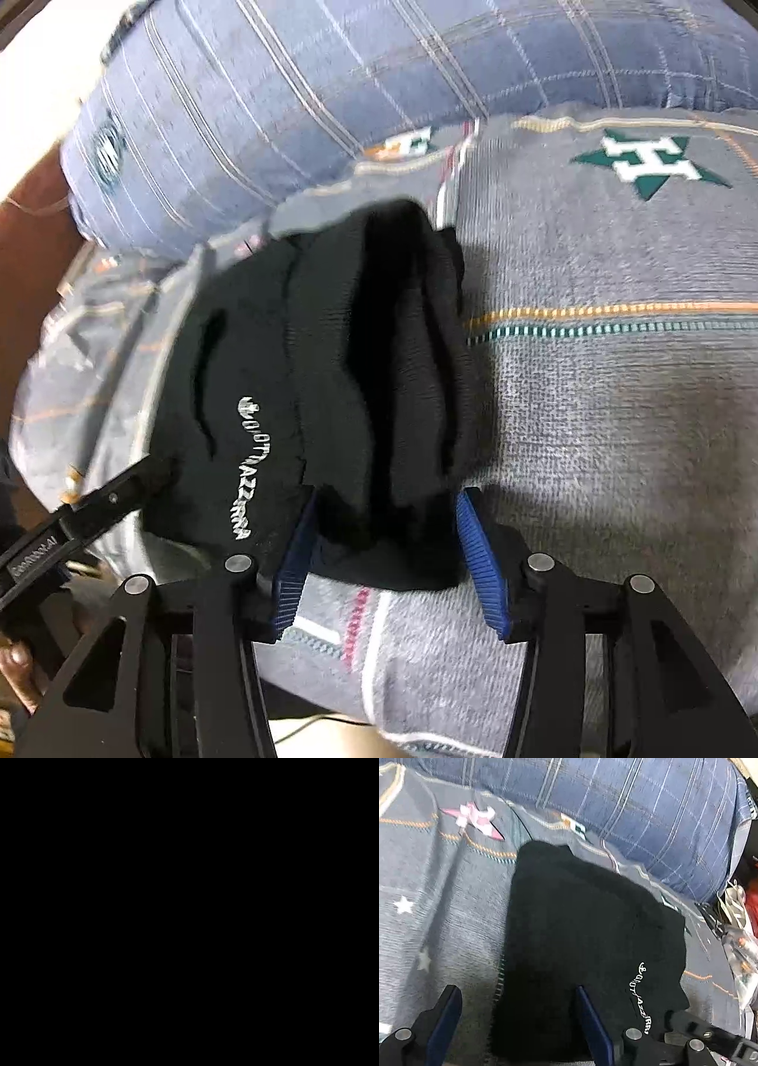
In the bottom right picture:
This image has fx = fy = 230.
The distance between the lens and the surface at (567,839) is 380 mm.
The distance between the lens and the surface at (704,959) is 407 mm.
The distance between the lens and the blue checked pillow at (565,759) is 365 mm.
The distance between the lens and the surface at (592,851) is 408 mm.
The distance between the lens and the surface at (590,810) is 433 mm.
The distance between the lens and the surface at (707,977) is 373 mm.
